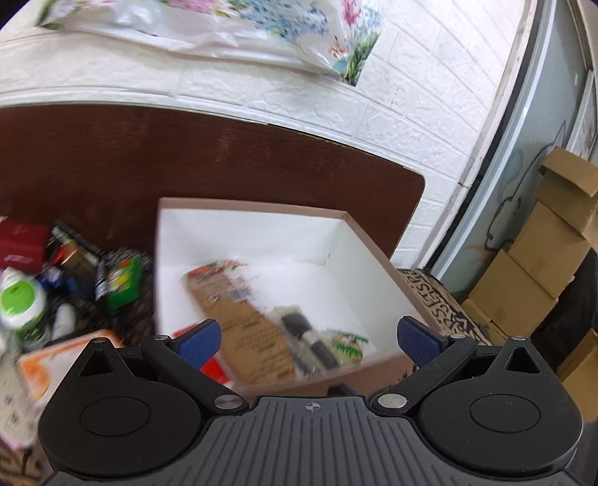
Depth to the brown snack packet, please. In millimeters, please. If it isn't there, say "n/a". -> It's 331 mm away.
Locate a small green-printed sachet with one point. If it isn't there, say "n/a". -> (348, 342)
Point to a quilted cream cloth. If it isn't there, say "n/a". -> n/a
Give the pixel coordinates of the green carton. If it isn't there, say "n/a". -> (123, 280)
